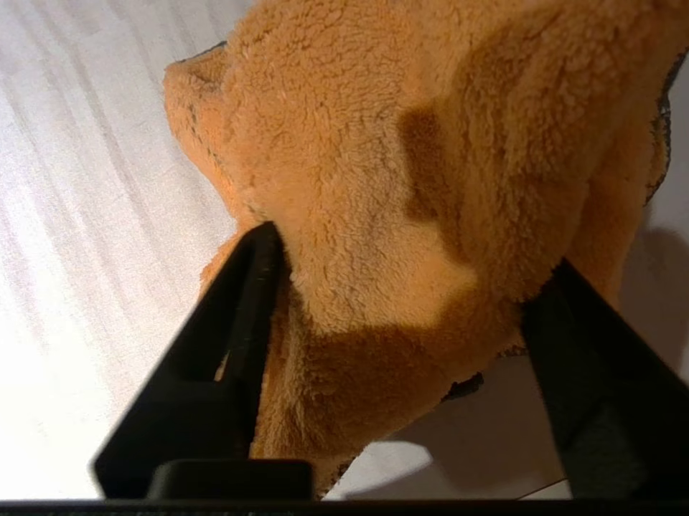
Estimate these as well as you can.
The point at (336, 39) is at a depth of 100 mm.
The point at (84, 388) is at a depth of 167 mm.
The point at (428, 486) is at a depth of 165 mm.
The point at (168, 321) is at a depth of 163 mm.
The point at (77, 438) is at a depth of 169 mm.
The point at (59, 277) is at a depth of 163 mm.
